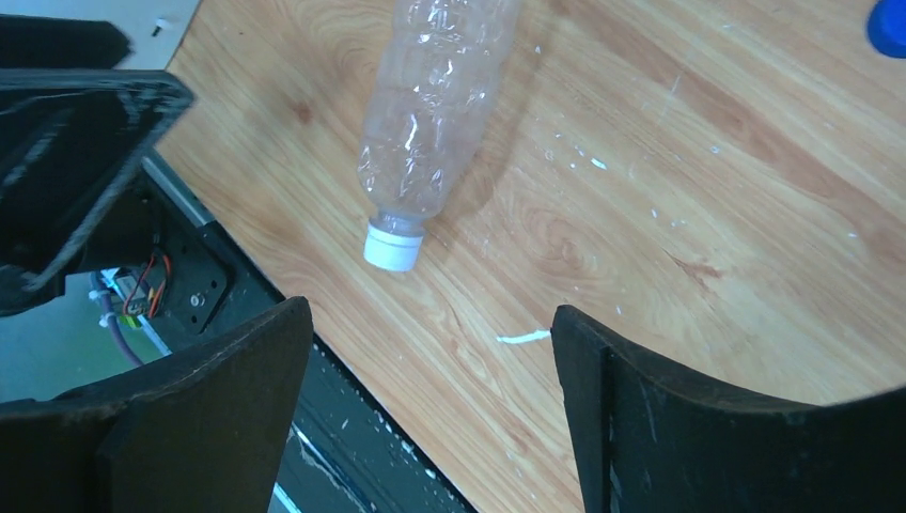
If this photo were flipped top-to-bottom, would the bottle near (451,43) be to the right or left of the dark blue cap near (881,42)?
Answer: left
Suppose the dark blue cap near (881,42) is to be moved into the bottle near (451,43)'s column of the photo. Is the needed shift toward the right?
Answer: no
